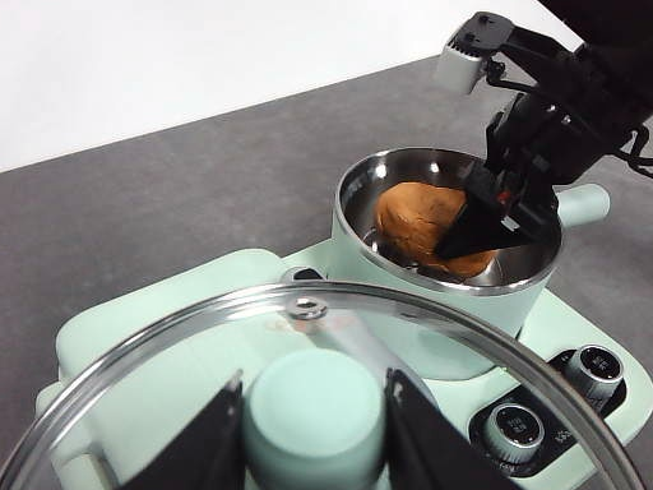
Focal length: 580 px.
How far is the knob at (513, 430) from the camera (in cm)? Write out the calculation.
Actual size ≈ 3.6 cm
Opposite edges: (500, 458), (526, 407)
Size in the image = √((526 − 500)² + (458 − 407)²) = 57 px
Depth = focal length × actual size ÷ size in the image = 580 × 3.6 ÷ 57 = 36.6 cm
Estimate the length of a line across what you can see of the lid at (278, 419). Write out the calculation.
Actual size ≈ 15.3 cm
Opposite edges: (38, 417), (603, 422)
Size in the image = √((603 − 38)² + (422 − 417)²) = 565 px
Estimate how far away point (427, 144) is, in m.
0.733
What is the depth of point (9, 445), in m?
0.401
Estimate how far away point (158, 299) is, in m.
0.395
